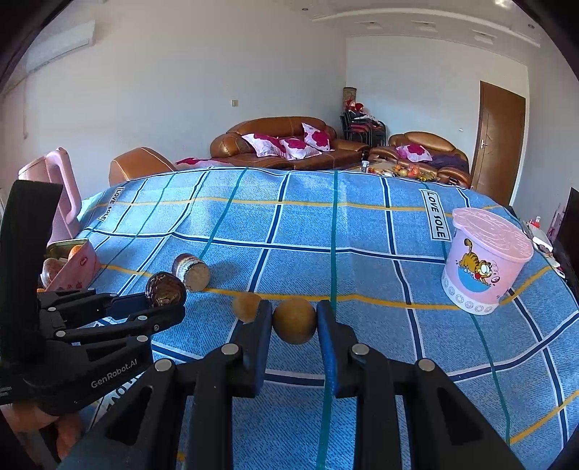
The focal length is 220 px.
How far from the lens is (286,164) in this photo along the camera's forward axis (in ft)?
6.60

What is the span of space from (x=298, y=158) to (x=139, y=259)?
2.25 m

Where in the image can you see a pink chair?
(74, 191)

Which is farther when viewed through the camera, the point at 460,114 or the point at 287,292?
the point at 460,114

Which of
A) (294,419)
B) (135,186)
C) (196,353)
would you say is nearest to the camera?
(294,419)

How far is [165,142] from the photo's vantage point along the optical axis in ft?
6.16

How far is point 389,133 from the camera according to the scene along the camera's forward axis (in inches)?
130.72

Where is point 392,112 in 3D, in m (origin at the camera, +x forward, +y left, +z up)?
(3.113, -1.790, 2.418)

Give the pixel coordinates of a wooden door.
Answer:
(501, 141)

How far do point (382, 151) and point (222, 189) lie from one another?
312.5 centimetres

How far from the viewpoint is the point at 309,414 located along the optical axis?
0.11 meters

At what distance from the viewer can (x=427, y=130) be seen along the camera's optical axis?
2.85m

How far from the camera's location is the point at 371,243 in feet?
0.88

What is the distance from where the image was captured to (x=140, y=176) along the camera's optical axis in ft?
3.05

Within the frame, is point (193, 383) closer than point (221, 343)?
Yes

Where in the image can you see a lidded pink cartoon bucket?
(485, 260)

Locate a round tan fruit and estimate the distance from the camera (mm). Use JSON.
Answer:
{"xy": [294, 320], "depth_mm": 110}

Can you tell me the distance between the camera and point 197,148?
2179 millimetres

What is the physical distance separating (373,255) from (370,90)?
4361 mm

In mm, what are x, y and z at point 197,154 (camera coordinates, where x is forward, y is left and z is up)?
(2208, 1077, 1072)

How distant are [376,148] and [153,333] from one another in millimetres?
3461
